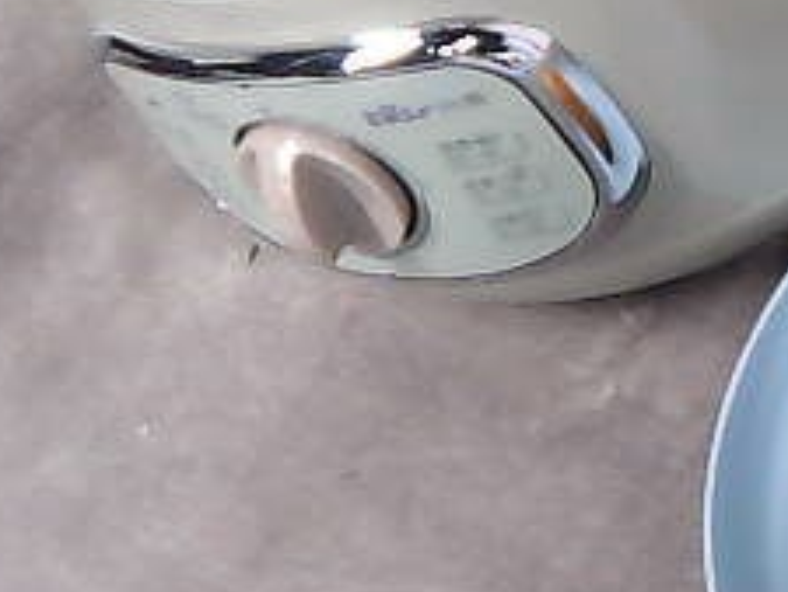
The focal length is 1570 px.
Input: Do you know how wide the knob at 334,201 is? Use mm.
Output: 39 mm
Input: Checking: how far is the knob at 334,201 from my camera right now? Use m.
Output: 0.325 m
